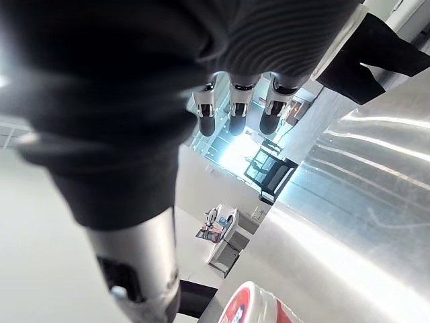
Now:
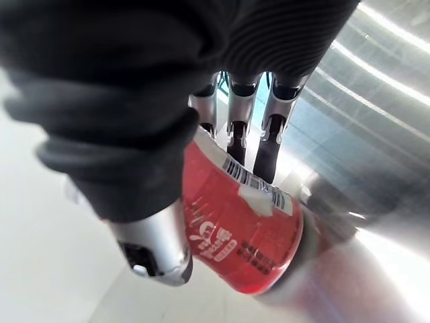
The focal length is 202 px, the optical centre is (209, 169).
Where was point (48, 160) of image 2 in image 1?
on the gripper
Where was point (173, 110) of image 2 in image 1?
on the gripper
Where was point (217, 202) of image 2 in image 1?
out of view
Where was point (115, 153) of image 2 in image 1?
on the gripper
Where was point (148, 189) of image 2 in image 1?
on the gripper
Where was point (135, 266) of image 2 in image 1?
on the gripper
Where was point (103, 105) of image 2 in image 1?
on the gripper
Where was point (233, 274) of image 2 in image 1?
out of view
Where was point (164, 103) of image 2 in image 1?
on the gripper
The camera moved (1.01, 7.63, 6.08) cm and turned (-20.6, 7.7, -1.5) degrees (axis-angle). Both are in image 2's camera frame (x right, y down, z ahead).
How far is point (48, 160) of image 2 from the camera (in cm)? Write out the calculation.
In image 1: it moves with the camera, so can't triangulate
Depth by eye ≈ 5.5 cm
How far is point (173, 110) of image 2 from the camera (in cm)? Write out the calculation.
In image 1: it moves with the camera, so can't triangulate
Depth by eye ≈ 5.5 cm
